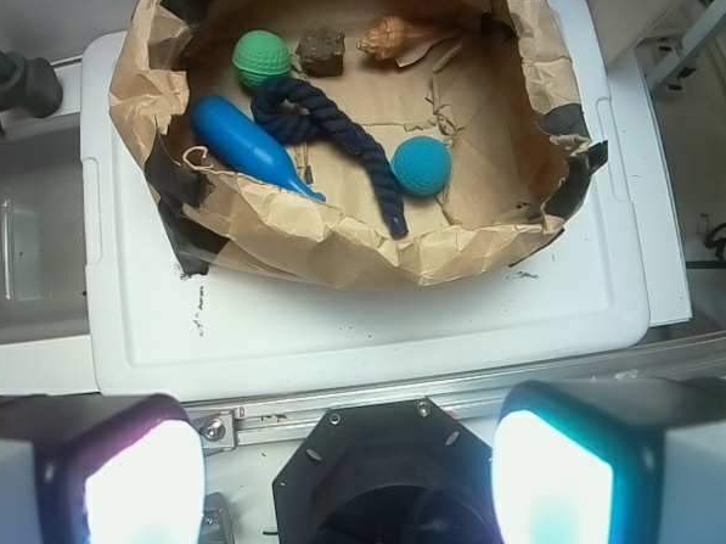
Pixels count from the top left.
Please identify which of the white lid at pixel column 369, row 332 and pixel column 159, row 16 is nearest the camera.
pixel column 159, row 16
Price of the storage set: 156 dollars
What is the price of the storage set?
156 dollars
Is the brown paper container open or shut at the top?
It is open at the top.
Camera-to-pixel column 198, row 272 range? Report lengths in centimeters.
29.9
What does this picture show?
An open brown paper container on a white plastic surface holds two balls, a dark rope, a blue bottle-shaped object, a shell and a brown lump, with parts of a gripper in the foreground.
